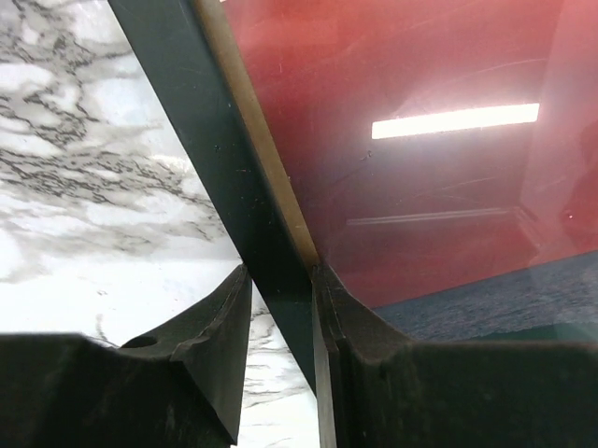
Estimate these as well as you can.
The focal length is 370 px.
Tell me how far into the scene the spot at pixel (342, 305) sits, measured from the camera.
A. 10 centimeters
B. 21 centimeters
A. 10 centimeters

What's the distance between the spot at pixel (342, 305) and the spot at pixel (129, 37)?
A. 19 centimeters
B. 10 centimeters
B. 10 centimeters

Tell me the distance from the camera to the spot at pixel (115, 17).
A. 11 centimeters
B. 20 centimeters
A. 11 centimeters

